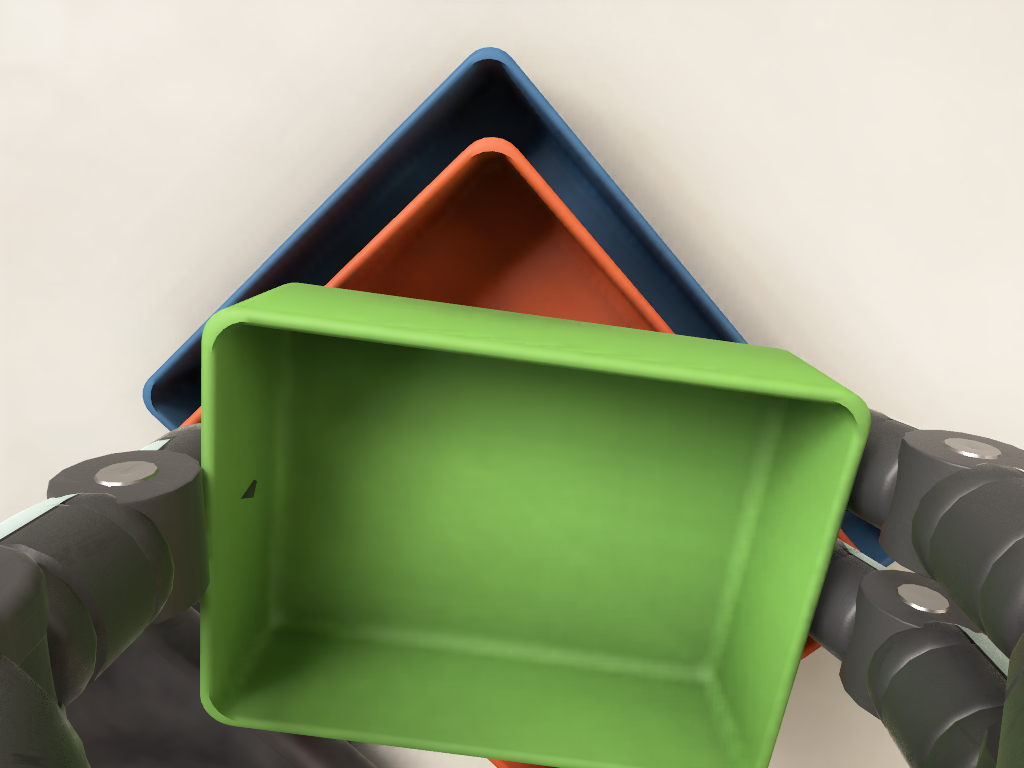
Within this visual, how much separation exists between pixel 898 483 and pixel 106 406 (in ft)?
0.820

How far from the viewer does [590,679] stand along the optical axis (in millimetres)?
167

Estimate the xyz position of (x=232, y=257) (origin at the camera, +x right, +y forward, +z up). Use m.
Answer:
(-0.095, 0.230, 0.043)

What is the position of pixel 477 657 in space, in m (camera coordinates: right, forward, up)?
(-0.009, 0.170, -0.068)

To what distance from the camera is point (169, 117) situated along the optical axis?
0.218 meters

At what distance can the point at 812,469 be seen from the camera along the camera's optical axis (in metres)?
0.135

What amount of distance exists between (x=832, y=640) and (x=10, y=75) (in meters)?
0.280

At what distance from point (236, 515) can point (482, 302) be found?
0.289ft

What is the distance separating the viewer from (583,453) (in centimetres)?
15.8

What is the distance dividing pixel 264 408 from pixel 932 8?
0.223 m

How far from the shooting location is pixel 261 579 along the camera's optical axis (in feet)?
0.531

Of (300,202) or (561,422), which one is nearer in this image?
(561,422)

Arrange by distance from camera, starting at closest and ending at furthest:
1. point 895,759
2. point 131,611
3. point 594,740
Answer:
point 131,611, point 594,740, point 895,759

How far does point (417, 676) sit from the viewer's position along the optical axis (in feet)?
0.526

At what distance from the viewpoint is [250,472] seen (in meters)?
0.145

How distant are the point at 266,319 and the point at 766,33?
0.583ft

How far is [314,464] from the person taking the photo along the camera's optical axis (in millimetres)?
160

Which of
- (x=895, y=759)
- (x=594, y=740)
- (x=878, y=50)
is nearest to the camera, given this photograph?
(x=594, y=740)

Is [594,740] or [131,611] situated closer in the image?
[131,611]

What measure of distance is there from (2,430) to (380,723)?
0.651 ft

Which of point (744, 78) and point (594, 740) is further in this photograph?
point (744, 78)

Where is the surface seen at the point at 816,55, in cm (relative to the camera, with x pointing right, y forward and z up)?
(9.3, 20.8, 10.1)

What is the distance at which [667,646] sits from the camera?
0.563 ft
